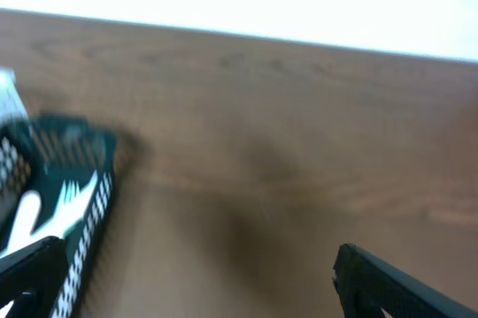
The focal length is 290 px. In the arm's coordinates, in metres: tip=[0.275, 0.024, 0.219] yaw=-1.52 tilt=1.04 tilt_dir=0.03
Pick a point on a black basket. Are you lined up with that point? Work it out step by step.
Black basket: pixel (48, 153)
Spot straight below the gripper: below the picture
Offset right in the picture: about -0.175 m
Offset up in the picture: about 0.174 m
Picture right, in the arm's axes = (cos(yaw), sin(yaw)) = (cos(-1.52), sin(-1.52)) = (0.051, -0.999)
Picture up, in the arm's axes = (-sin(yaw), cos(yaw)) = (0.999, 0.051)
Move = offset right * picture right + offset up * picture up = -0.175 * (0.051, -0.999) + 0.174 * (0.999, 0.051) = (0.165, 0.184) m
Target = tip + move = (0.275, 0.024) + (0.165, 0.184) = (0.440, 0.208) m
Distance to move = sqrt(0.165^2 + 0.184^2) = 0.247 m
Lined up (within 0.02 m)? 0.247 >= 0.02, so no
